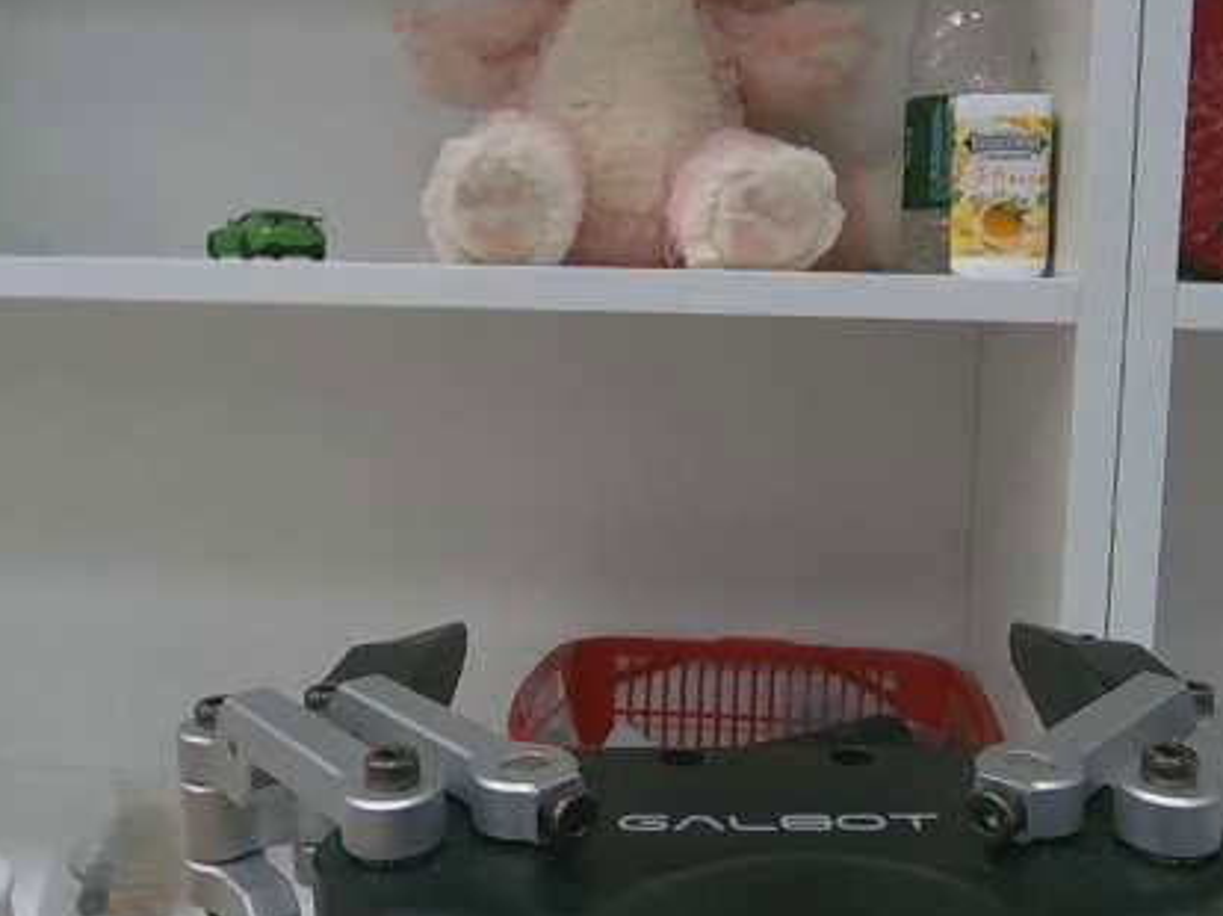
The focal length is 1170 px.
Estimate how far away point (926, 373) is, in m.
0.709
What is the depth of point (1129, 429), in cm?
46.8
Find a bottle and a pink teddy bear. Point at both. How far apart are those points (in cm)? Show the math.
Bottle: at (967, 39), depth: about 55.3 cm
Pink teddy bear: at (648, 51), depth: about 58.6 cm
Offset across the image: about 15.3 cm
Depth offset = 58.6 - 55.3 = 3.3 cm
Straight-line distance = sqrt(offset across the image^2 + depth offset^2) = sqrt(15.3^2 + 3.3^2) = 15.7 cm
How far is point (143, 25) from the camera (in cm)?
73.3
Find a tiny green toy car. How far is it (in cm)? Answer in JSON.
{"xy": [258, 231], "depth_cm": 54.9}
